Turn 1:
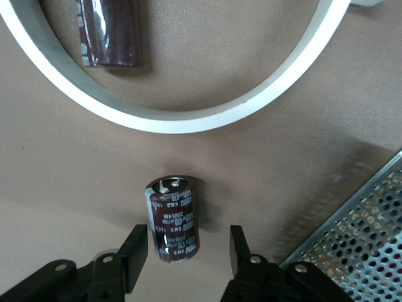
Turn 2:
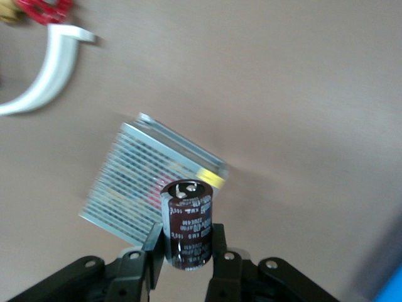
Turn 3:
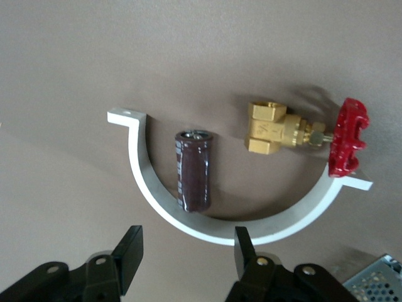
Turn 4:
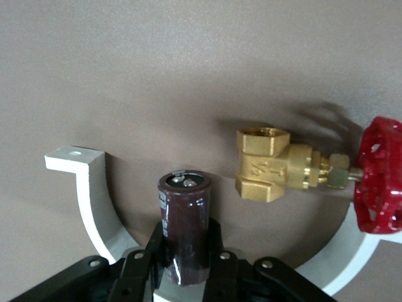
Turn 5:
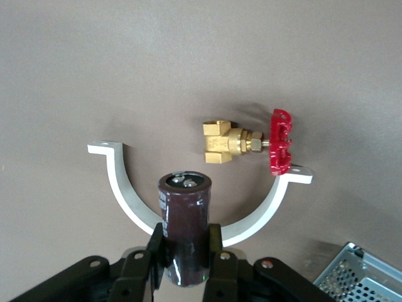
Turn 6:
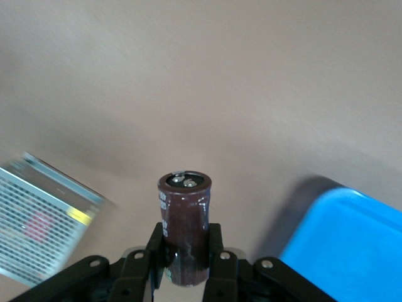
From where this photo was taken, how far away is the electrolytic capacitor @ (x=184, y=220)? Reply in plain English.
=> That's 132mm.
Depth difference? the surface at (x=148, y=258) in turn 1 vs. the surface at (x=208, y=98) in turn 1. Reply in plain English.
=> The surface at (x=148, y=258) in turn 1 sits 41mm further back.
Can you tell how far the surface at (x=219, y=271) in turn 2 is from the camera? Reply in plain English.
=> Roughly 104mm from the viewpoint.
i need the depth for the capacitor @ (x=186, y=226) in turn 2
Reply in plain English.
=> I'd estimate 136mm.
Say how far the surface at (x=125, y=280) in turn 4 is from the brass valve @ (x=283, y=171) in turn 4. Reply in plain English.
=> Around 82mm, point to point.
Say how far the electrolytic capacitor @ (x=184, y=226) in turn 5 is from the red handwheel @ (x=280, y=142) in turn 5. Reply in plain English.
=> Roughly 88mm in a straight line.
